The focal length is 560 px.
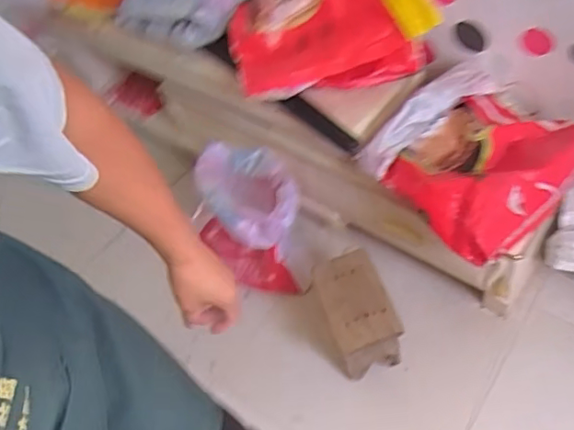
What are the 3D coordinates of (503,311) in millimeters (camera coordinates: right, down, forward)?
(544, 244, 1368)

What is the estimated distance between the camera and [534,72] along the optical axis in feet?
4.262

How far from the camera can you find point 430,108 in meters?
1.218

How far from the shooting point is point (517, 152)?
1195mm

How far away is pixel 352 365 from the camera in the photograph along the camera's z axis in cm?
136.2

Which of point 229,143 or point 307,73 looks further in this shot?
point 229,143

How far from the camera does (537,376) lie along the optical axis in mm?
1276

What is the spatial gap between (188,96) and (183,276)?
3.593ft

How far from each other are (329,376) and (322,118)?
2.022 feet

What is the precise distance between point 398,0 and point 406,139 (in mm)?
314

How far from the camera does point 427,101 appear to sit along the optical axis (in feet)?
3.984

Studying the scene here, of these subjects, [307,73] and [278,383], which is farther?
[278,383]

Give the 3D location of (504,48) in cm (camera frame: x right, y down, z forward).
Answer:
(53.5, -41.0, 130.5)

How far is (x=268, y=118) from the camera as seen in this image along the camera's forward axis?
1.429 m

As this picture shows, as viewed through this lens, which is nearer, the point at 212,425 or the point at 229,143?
the point at 212,425

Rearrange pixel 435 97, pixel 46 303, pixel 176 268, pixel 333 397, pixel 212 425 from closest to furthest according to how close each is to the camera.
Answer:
pixel 46 303 < pixel 176 268 < pixel 212 425 < pixel 435 97 < pixel 333 397

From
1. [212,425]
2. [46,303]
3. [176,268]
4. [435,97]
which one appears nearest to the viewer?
[46,303]

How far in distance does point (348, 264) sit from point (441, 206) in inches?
11.50

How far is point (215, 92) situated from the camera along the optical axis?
1535 millimetres

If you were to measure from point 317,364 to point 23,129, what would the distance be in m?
1.146

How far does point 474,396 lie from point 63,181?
45.43 inches

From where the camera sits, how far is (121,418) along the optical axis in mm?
621

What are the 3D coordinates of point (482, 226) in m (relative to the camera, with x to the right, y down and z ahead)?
(0.392, 0.023, 1.088)
